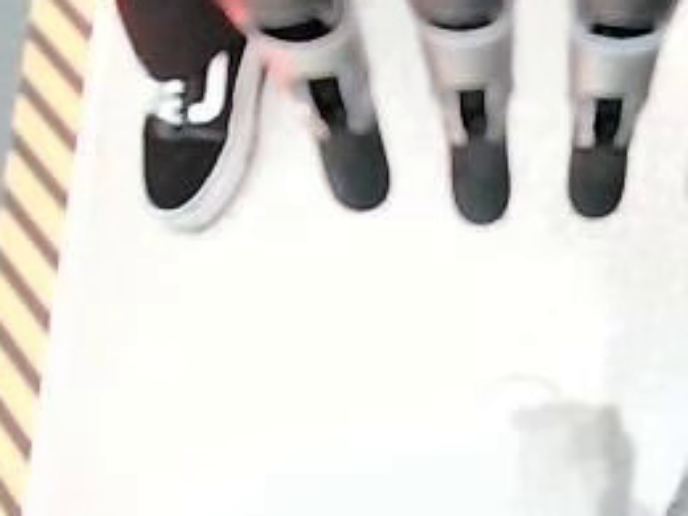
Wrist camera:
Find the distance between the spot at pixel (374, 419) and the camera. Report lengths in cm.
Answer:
It's 72.2 cm away.
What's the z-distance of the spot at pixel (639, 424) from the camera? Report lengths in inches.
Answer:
24.3 in from the camera.
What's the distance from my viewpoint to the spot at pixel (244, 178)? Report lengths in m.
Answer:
The spot at pixel (244, 178) sits about 0.861 m away.
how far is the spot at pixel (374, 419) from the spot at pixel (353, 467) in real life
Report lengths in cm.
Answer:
Around 4.5 cm, point to point.
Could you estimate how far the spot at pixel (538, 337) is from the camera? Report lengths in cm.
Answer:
The spot at pixel (538, 337) sits about 67.6 cm away.
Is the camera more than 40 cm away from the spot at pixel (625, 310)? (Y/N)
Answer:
Y
